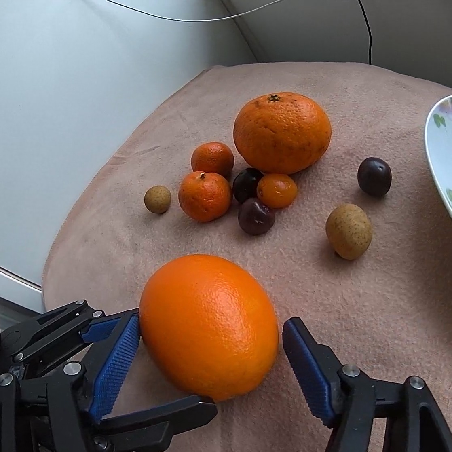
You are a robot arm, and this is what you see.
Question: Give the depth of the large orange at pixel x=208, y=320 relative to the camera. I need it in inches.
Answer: 3.7 in

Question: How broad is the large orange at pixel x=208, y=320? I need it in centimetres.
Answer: 5.7 cm

